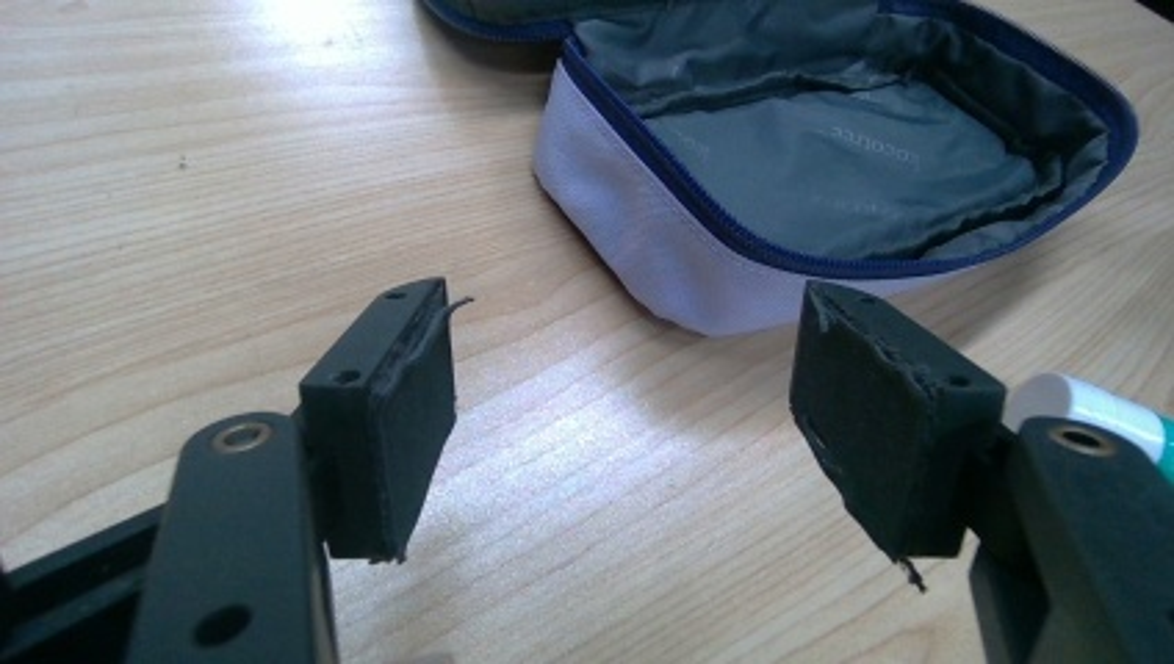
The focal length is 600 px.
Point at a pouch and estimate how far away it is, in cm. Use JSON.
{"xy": [848, 142], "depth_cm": 24.3}
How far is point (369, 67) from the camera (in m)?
0.220
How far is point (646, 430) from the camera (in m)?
0.159
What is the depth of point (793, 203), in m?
0.213
